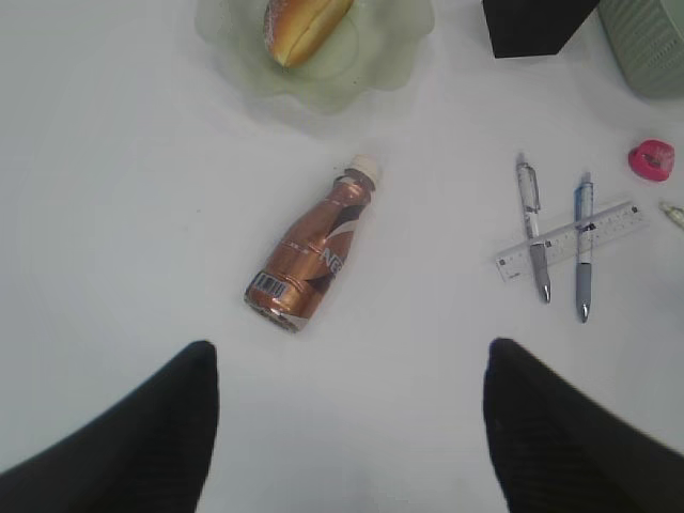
How far is point (538, 378) away from point (490, 104)?
A: 764mm
B: 1201mm
C: 486mm
C
Estimate how far point (94, 49) lies from point (161, 374) in the physical scene.
A: 1450mm
B: 1020mm
C: 505mm
D: 718mm
C
farther from camera: point (490, 104) than point (387, 410)?
A: Yes
B: No
A
If I'm looking through this camera, how far away is point (436, 360)?
A: 467mm
B: 4008mm
C: 956mm
D: 1958mm
A
